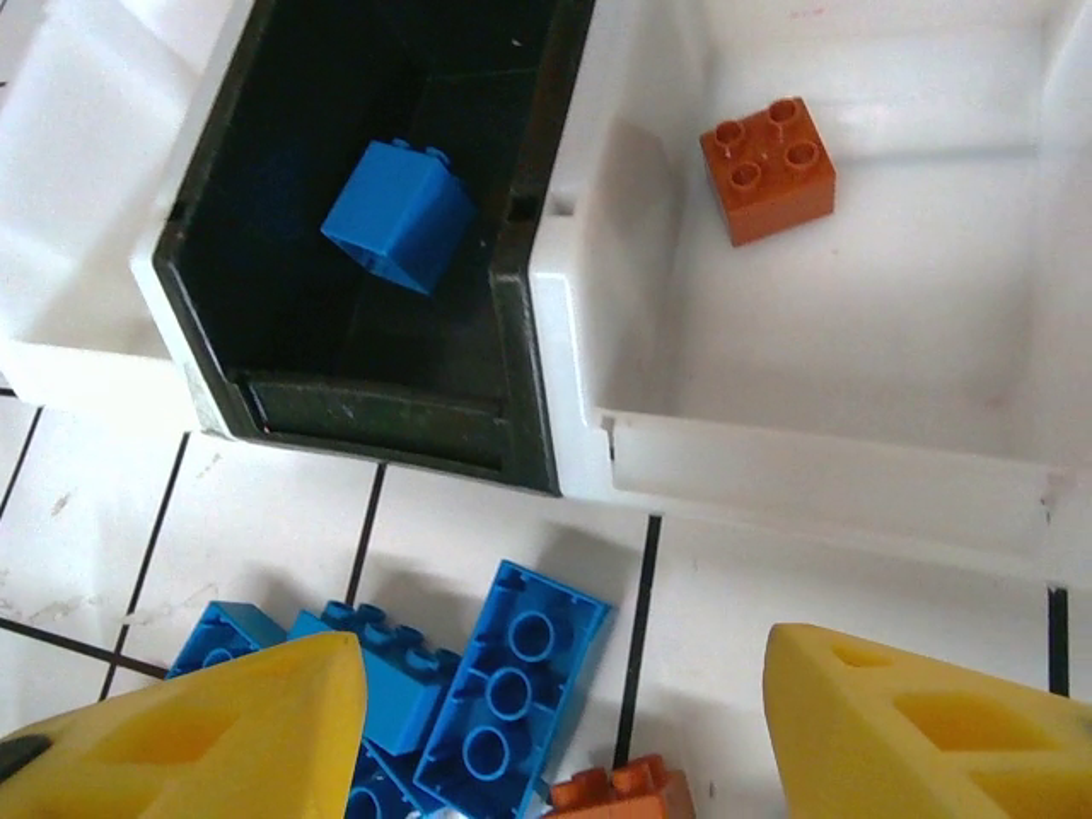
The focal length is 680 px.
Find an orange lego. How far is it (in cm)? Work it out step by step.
Position in the image: (768, 168)
Edges: (749, 116), (791, 228)
Size in pixels = sqrt((791 - 749)**2 + (228 - 116)**2) = 120 px
Actual size ~ 3.6 cm
Depth = focal length * actual size / size in pixels = 680 * 3.6 / 120 = 20.4 cm
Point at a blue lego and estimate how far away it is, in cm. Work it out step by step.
Position in the image: (396, 214)
Edges: (369, 272), (439, 150)
Size in pixels = sqrt((439 - 369)**2 + (272 - 150)**2) = 141 px
Actual size ~ 4.9 cm
Depth = focal length * actual size / size in pixels = 680 * 4.9 / 141 = 23.6 cm
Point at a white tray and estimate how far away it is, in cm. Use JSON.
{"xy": [888, 325], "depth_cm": 19.0}
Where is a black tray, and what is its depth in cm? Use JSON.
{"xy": [369, 418], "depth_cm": 20.0}
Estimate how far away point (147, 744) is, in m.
0.07
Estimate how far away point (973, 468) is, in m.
0.14
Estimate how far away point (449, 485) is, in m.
0.23
